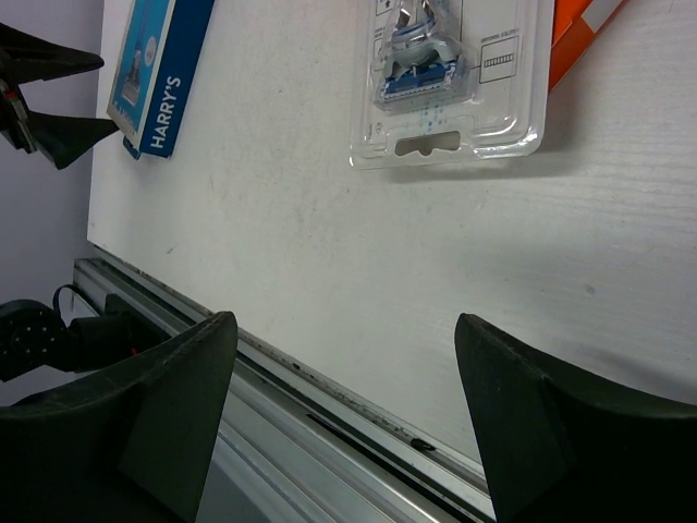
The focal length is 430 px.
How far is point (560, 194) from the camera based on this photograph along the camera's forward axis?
7.06 inches

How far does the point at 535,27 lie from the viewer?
0.530 ft

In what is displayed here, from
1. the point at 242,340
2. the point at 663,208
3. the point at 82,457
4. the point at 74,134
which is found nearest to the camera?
the point at 82,457

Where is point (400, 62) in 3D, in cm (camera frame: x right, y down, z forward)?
(2.4, -8.9, 19.3)

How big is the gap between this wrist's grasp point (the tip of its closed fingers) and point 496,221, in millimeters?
96

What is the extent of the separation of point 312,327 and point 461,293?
0.117 metres

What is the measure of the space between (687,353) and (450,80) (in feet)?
0.443

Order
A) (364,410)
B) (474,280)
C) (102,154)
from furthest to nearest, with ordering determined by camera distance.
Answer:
1. (102,154)
2. (364,410)
3. (474,280)

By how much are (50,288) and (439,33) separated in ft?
2.484

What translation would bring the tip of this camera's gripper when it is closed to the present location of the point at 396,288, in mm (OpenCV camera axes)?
(31, -3, 92)

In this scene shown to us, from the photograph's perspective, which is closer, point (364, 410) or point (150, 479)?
point (150, 479)

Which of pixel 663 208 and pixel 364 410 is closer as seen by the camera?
pixel 663 208

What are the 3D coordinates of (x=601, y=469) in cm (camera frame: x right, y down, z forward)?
(3.7, 3.0, 6.2)

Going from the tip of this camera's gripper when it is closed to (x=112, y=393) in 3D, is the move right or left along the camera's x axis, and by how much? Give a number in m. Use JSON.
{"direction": "left", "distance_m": 0.039}

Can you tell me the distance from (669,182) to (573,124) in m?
0.043

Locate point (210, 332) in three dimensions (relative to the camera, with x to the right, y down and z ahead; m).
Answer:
(-0.038, 0.021, 0.121)

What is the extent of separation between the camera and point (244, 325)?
1.156 ft

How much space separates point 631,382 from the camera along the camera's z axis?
0.160 meters

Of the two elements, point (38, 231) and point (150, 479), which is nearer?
point (150, 479)

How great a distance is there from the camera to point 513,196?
19.4 cm

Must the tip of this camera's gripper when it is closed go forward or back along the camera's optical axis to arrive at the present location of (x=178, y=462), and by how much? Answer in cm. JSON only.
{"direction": "back", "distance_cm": 5.2}

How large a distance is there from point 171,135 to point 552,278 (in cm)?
40.3

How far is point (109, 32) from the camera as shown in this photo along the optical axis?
617 millimetres

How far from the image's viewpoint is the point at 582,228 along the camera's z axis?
0.173m

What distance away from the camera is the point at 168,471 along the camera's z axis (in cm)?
9.3

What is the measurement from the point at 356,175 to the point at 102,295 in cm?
51.7

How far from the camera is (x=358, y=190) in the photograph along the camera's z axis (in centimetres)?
26.3
